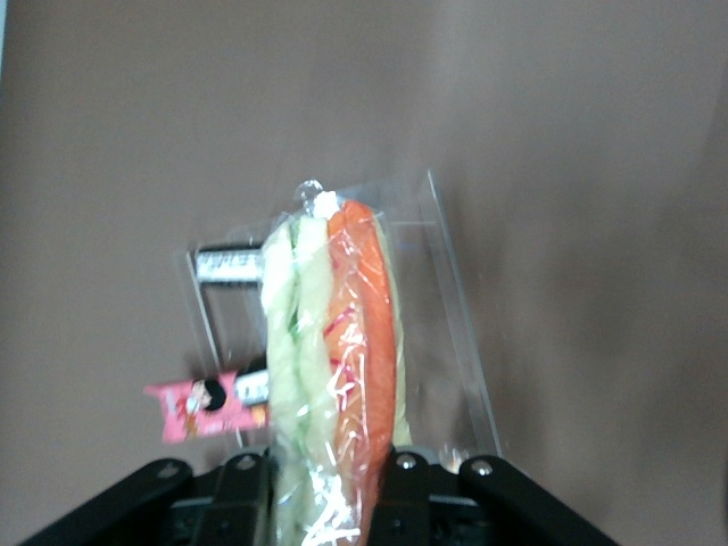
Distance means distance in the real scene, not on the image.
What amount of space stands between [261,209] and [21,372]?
1.043 feet

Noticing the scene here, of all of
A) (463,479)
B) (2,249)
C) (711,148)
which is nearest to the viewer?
(463,479)

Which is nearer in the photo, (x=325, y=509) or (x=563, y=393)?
(x=325, y=509)

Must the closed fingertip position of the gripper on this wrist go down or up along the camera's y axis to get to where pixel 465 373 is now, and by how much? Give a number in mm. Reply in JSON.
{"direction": "down", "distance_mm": 43}

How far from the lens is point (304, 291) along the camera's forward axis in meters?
0.141

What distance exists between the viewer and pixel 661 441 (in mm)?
408

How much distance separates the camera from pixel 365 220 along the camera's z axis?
15.2 centimetres

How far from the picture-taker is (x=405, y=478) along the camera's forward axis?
0.334 ft

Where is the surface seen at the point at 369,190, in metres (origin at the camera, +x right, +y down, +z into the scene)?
(0.000, -0.078, 0.413)

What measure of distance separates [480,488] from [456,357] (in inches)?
12.92

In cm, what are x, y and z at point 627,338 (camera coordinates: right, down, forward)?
(23.9, 6.0, 40.3)

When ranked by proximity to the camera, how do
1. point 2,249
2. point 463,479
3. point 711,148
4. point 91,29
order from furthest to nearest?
point 2,249 → point 91,29 → point 711,148 → point 463,479

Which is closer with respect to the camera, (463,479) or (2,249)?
(463,479)

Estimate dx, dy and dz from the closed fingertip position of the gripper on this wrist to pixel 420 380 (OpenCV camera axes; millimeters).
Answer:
(59, 50, 271)

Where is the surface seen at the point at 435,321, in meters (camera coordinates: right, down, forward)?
(0.063, 0.046, 0.419)

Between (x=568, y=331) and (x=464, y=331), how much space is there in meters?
0.095

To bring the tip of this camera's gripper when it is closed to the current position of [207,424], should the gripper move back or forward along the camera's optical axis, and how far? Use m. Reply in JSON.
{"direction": "forward", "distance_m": 0.222}

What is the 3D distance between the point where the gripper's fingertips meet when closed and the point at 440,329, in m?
0.276

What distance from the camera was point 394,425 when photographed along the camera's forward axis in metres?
0.124

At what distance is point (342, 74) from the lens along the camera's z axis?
40.6cm

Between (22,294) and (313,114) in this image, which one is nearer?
(313,114)

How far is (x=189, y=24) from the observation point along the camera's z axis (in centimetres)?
41.6

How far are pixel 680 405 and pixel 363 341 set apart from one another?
41.4 centimetres

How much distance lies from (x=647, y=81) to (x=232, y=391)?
45.1cm

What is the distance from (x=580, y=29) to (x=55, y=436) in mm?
659

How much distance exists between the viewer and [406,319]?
420 millimetres

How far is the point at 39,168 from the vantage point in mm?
442
